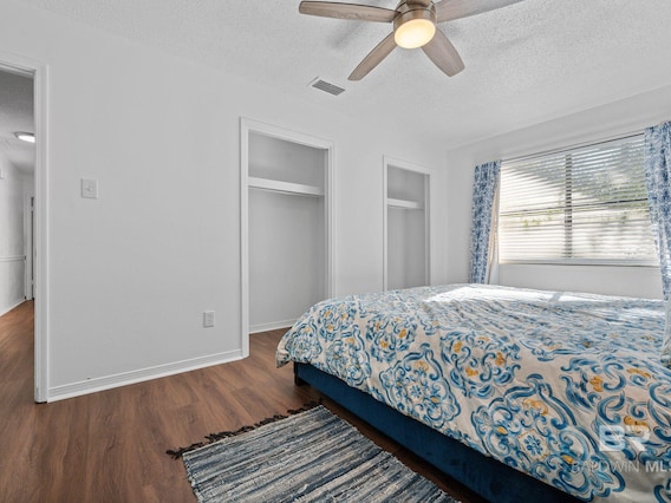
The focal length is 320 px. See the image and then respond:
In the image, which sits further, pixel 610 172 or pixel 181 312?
pixel 610 172

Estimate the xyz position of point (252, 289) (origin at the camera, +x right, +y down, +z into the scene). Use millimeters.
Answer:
(-969, 448, 3774)

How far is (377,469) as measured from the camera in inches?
53.6

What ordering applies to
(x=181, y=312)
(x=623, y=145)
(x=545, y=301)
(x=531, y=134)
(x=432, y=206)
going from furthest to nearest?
(x=432, y=206) → (x=531, y=134) → (x=623, y=145) → (x=181, y=312) → (x=545, y=301)

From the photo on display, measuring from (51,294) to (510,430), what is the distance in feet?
8.35

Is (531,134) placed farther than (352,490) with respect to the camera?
Yes

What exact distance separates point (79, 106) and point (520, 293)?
3.35 m

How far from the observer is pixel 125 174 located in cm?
229

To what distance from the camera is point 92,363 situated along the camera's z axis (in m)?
2.16

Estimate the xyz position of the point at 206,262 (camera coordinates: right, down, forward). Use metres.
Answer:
(-1.05, 0.09, 2.62)

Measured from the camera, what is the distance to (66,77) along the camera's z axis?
6.88ft

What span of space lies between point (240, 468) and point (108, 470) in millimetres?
555

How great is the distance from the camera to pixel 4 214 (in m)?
4.73

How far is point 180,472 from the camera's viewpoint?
53.7 inches

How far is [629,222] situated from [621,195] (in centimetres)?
28

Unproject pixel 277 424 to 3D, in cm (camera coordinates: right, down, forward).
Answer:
(-31, 92, 172)

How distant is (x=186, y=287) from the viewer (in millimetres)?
2530

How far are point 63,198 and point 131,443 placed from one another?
1.56 metres

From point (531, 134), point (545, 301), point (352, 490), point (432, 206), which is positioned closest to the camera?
point (352, 490)

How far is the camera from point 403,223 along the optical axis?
4.92 meters

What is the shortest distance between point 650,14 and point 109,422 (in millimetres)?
4056

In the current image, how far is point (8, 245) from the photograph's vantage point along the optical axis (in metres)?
4.92

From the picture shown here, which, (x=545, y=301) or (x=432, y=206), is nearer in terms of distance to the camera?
(x=545, y=301)
